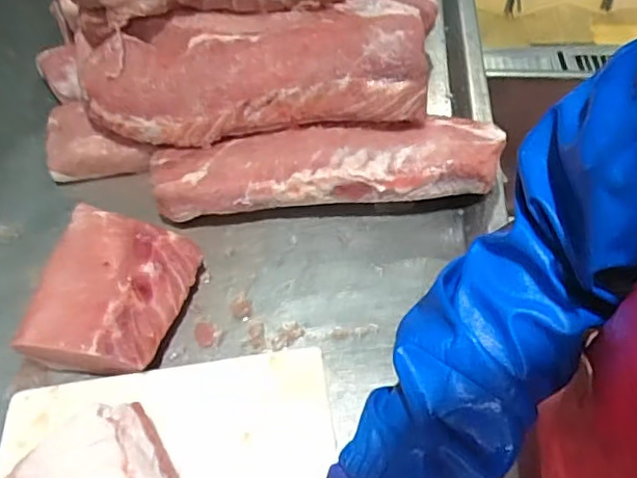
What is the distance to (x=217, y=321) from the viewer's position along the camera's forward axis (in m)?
0.629

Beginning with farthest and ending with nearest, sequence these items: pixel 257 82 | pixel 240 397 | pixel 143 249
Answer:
pixel 257 82
pixel 143 249
pixel 240 397

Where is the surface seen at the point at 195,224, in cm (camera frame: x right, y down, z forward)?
(-14.8, -1.7, 70.5)

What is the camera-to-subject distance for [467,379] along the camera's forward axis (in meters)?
0.340

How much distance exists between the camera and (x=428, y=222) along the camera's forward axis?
2.286 ft

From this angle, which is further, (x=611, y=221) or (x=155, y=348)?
(x=155, y=348)

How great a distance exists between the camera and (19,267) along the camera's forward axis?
675 mm

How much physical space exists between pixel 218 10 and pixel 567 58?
1709mm

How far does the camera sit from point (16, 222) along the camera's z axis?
71.6cm

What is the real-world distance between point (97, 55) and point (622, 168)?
630 mm

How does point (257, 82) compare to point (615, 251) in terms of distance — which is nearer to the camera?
point (615, 251)

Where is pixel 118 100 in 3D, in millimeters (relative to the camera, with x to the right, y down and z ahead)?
(-240, -167, 704)

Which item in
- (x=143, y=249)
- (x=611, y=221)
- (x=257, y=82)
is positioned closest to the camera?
(x=611, y=221)

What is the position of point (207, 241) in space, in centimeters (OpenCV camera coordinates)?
(-13.2, 0.3, 69.0)

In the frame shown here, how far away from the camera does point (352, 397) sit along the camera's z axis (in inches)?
22.05

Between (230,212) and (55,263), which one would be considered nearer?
(55,263)

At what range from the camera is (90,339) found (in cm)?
55.2

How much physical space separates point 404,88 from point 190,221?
297 mm

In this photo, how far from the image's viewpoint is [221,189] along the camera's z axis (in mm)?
670

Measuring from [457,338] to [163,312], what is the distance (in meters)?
0.353

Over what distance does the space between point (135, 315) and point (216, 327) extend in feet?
0.281

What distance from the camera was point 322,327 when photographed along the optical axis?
62.0cm

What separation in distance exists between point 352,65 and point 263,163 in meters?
0.153
